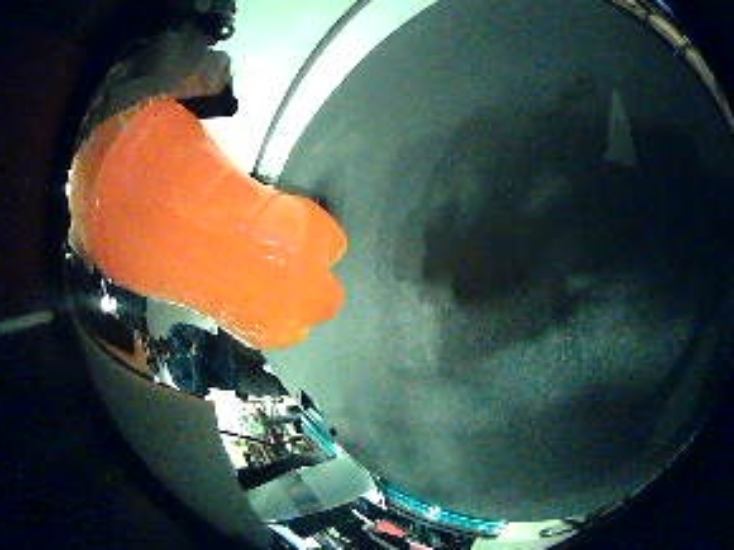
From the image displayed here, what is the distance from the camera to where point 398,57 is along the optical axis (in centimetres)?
21.6

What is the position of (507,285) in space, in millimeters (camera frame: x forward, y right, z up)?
(93, 79, -9)

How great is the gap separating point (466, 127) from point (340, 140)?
272 mm

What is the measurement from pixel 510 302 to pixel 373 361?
12.7 centimetres

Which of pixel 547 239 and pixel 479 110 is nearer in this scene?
pixel 547 239

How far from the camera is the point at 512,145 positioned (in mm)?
86

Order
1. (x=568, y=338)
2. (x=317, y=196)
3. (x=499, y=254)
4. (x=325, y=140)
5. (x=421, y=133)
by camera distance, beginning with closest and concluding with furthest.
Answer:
(x=568, y=338), (x=499, y=254), (x=421, y=133), (x=317, y=196), (x=325, y=140)

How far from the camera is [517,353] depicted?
0.09 metres

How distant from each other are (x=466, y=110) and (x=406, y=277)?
0.16m

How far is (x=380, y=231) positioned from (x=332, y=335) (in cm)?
13.5

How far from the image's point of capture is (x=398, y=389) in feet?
0.49

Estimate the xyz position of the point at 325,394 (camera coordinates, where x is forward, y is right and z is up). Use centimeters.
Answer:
(23.8, -5.8, -15.5)

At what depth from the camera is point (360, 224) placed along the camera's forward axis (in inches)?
8.31

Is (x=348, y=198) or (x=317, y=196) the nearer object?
(x=348, y=198)

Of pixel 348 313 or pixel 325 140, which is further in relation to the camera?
pixel 325 140

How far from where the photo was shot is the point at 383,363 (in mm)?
165

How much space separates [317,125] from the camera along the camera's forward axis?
0.49 m

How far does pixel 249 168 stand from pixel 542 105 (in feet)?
4.58

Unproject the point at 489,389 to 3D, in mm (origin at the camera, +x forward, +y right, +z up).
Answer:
(95, 68, -74)

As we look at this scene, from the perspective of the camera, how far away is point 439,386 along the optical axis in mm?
122

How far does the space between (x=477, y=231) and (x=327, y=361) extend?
8.66 inches

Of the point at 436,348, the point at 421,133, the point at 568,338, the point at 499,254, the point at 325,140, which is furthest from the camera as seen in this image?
the point at 325,140

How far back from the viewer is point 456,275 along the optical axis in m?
0.12
